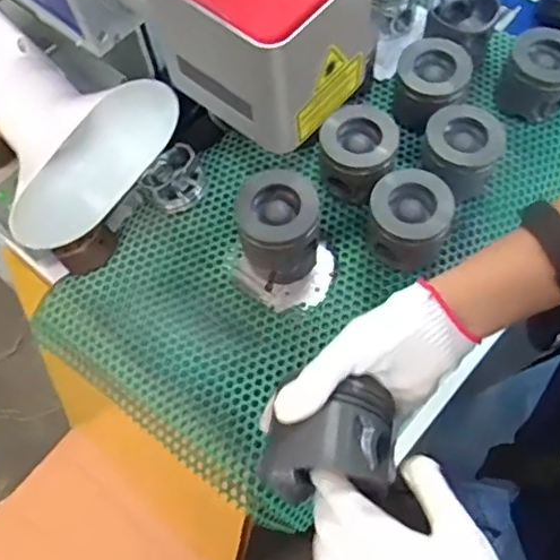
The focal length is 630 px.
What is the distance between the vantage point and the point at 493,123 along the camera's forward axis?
760 mm

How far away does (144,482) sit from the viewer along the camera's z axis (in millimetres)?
1381

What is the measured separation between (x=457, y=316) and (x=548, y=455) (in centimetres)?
14.7

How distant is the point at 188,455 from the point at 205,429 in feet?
0.109

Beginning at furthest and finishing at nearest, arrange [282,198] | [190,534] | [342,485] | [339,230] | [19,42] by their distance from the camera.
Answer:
[190,534] > [339,230] > [282,198] > [19,42] > [342,485]

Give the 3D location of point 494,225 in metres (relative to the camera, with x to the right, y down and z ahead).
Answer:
(0.267, -0.067, 0.773)

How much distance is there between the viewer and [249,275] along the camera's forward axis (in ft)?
2.449

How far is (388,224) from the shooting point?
674 mm

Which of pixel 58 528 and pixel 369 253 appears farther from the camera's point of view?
pixel 58 528

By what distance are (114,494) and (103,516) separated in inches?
1.96

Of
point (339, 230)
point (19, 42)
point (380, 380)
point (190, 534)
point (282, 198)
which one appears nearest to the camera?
point (380, 380)

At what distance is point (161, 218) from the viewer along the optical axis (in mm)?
779

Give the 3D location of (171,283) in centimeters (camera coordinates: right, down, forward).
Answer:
(-12.7, 0.5, 74.0)

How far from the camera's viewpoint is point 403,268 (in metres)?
0.731

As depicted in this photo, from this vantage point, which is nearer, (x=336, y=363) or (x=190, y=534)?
(x=336, y=363)

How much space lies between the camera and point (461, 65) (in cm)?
78.1

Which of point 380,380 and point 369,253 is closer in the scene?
point 380,380

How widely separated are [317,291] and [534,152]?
0.353m

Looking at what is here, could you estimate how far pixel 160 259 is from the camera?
0.756 meters

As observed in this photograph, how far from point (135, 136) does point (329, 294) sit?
10.90 inches

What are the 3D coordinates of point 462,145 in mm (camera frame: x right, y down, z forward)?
(215, -158, 740)

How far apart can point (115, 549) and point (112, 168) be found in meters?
1.017

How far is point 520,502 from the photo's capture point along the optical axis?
0.504m
